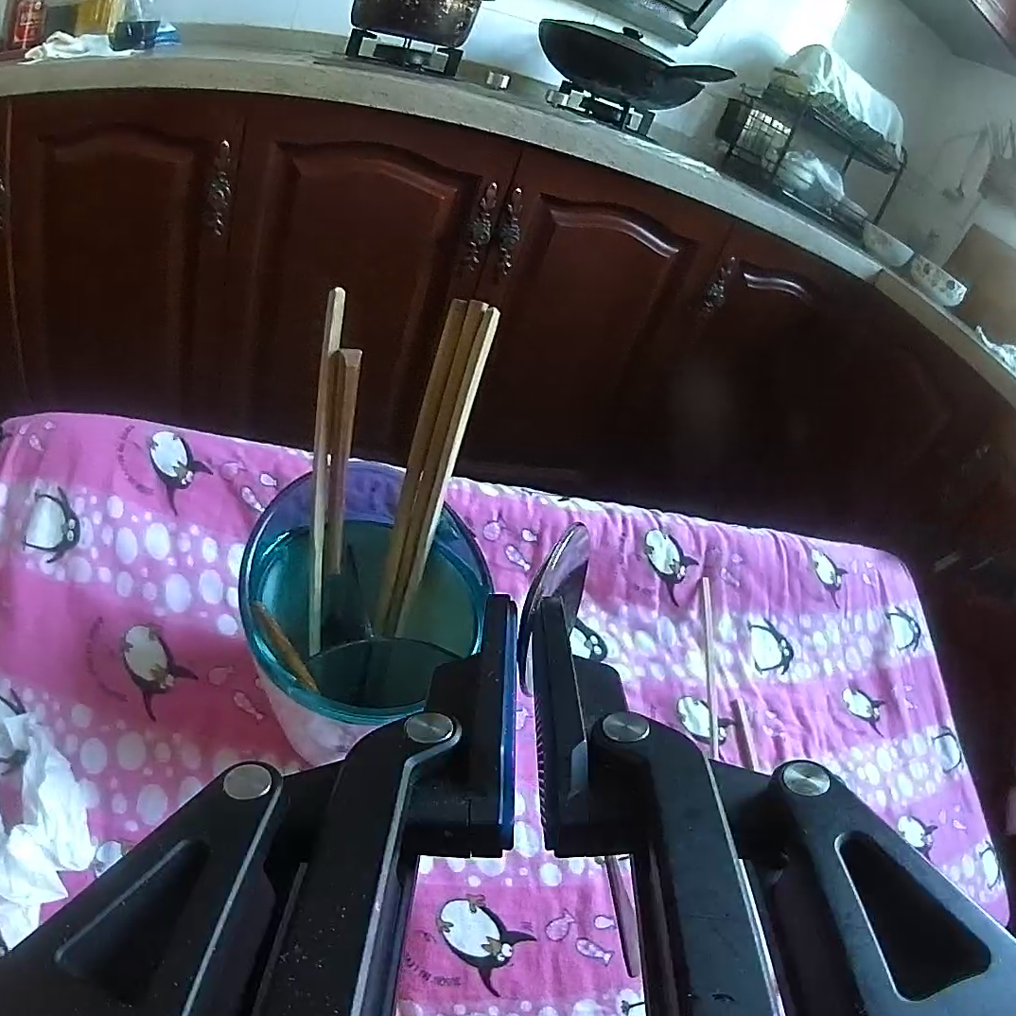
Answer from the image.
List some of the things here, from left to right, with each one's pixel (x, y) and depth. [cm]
1. wooden chopstick: [331, 334]; 24.6 cm
2. wooden chopstick: [346, 367]; 24.8 cm
3. teal plastic cup: [363, 684]; 26.4 cm
4. wooden chopstick: [433, 393]; 26.9 cm
5. wooden chopstick: [478, 335]; 25.9 cm
6. black wok: [614, 65]; 82.3 cm
7. black dish rack: [758, 131]; 120.9 cm
8. white bowl: [881, 245]; 121.1 cm
9. white bowl: [932, 279]; 106.4 cm

